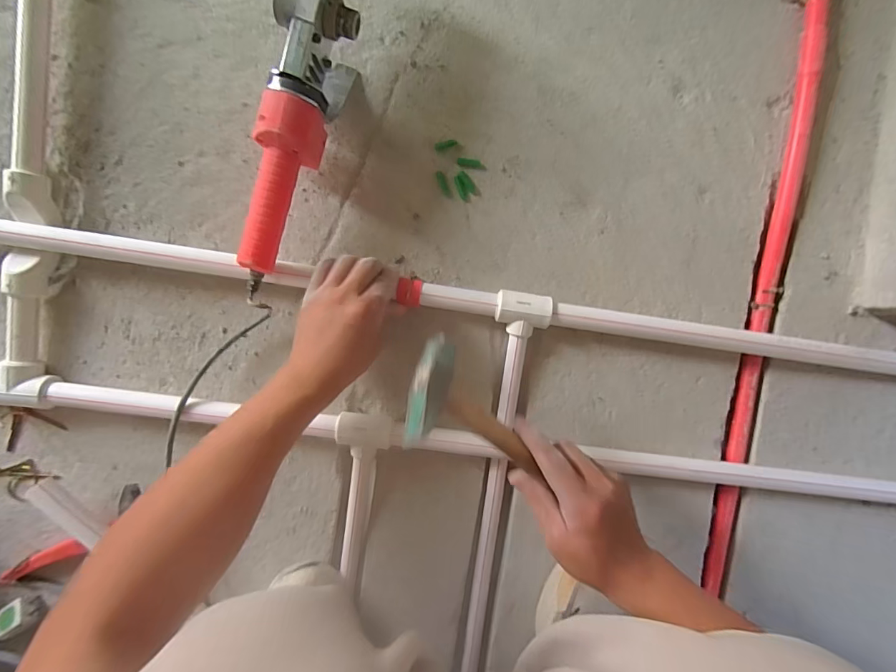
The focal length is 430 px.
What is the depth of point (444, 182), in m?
0.482
